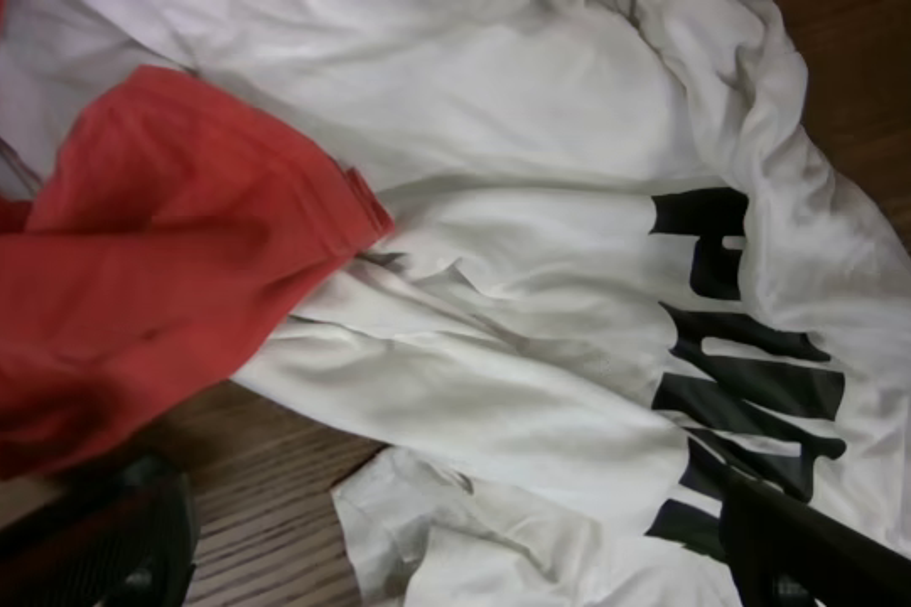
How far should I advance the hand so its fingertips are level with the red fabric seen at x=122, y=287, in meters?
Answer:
Around 0.091 m forward.
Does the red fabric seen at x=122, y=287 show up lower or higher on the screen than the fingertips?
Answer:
In the photo, the red fabric seen at x=122, y=287 appears higher than the fingertips.
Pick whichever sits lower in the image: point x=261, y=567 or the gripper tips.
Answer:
In the image, point x=261, y=567 appears lower than the gripper tips.
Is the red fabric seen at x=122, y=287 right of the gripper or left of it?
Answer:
The red fabric seen at x=122, y=287? left.
